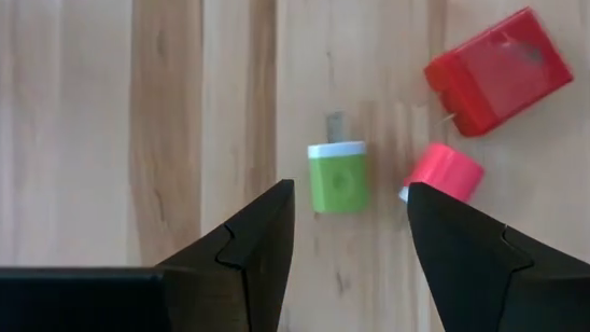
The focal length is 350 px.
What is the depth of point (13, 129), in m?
0.205
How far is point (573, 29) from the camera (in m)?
0.200
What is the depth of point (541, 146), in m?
0.198
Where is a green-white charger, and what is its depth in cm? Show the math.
Location: (338, 174)
Edges: (310, 164), (365, 162)
Apparent span = √((365 − 310)² + (164 − 162)²) = 55 px
True span ≈ 2.8 cm
Distance = focal length × true span / apparent span = 350 × 2.8 / 55 = 17.8 cm
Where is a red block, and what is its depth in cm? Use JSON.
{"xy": [497, 70], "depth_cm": 17.3}
